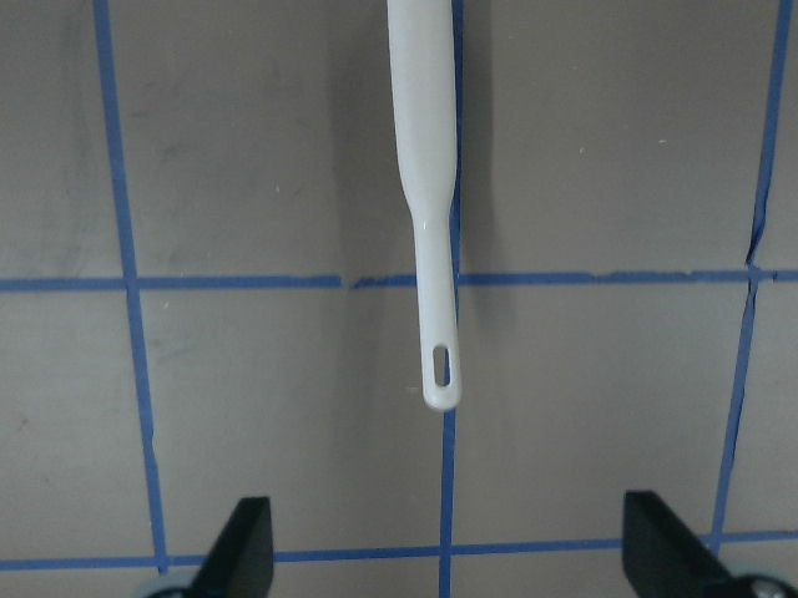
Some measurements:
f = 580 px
(1) Ignoring left-right and up-down, how far ahead of the fingers along the approach axis is the white brush handle seen at column 419, row 24?
Solution: 215 mm
(2) pointing at the white brush handle seen at column 419, row 24: required horizontal and vertical move
Solution: 2 mm to the left, then 209 mm up
